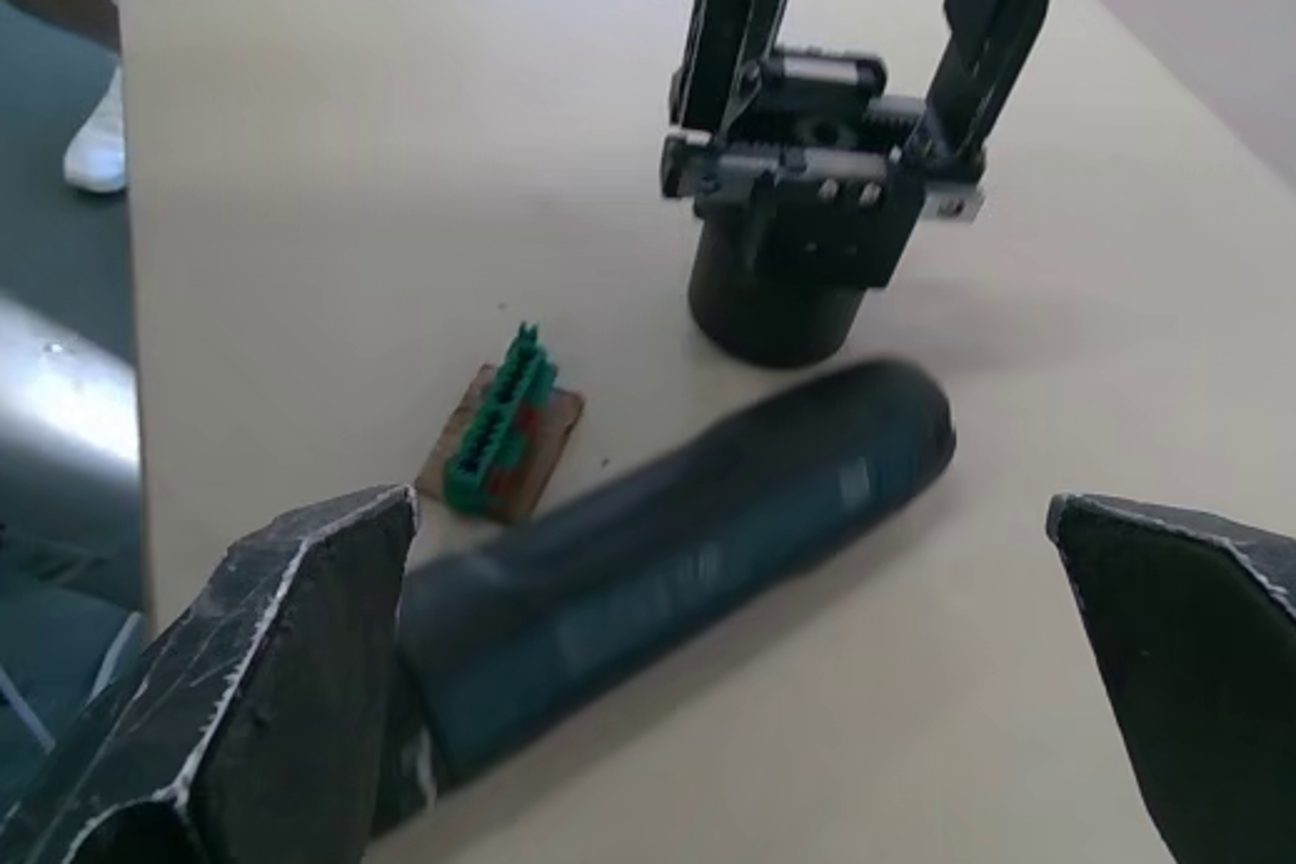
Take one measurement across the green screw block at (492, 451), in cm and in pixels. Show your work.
Real size ≈ 4.0 cm
Edges: (460, 510), (545, 354)
Size in the image = √((545 - 460)² + (510 - 354)²) = 178 px
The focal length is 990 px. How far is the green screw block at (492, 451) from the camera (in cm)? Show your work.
Distance = focal length · real size / size in the image = 990 · 4.0 / 178 = 22.2 cm
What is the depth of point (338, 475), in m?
0.21
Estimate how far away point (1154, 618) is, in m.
0.08
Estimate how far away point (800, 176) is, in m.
0.22
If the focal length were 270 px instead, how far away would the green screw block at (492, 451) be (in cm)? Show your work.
Distance = focal length · real size / size in the image = 270 · 4.0 / 178 = 6.1 cm
